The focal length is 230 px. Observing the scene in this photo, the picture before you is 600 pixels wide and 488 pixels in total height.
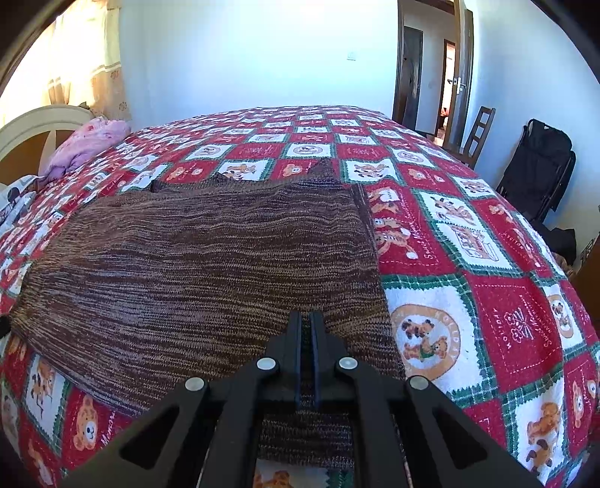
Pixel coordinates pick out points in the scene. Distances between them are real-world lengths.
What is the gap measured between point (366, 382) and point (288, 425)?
0.158 feet

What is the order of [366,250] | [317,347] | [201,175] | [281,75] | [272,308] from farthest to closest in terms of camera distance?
[281,75] > [201,175] > [366,250] > [272,308] > [317,347]

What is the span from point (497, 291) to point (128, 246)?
12.52 inches

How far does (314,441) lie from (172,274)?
13.8 cm

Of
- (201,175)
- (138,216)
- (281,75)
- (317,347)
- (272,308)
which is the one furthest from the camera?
(281,75)

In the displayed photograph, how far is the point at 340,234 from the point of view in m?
0.166

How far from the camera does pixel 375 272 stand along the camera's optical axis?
5.39 inches

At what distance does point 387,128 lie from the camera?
0.543 metres

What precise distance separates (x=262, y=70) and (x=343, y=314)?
2.228 metres

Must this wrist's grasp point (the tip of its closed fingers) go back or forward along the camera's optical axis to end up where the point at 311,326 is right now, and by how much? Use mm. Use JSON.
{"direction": "back", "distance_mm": 26}

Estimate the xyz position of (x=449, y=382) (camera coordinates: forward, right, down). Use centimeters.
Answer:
(9.1, 7.9, 6.6)

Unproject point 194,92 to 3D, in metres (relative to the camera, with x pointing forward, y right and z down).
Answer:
(1.593, -1.028, -1.585)

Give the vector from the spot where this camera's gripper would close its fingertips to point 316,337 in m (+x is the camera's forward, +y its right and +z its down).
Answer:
(-0.035, 0.005, -0.003)

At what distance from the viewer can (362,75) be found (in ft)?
5.031

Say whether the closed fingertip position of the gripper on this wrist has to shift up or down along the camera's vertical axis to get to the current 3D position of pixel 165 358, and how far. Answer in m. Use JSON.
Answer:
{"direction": "down", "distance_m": 0.021}

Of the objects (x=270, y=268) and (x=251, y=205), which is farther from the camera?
(x=251, y=205)

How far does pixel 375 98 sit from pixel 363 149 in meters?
1.901

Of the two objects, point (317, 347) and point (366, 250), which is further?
point (366, 250)

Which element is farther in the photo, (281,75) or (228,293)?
(281,75)

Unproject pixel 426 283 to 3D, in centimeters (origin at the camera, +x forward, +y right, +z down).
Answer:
(14.9, 9.0, 1.8)

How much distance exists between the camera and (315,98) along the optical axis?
1703 millimetres

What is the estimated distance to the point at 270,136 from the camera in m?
0.456

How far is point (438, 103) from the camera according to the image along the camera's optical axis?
2.766 meters

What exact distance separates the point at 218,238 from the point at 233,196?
64mm

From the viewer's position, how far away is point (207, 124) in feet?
2.359

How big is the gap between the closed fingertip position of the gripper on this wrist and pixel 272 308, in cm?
2.0

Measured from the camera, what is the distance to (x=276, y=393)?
66mm
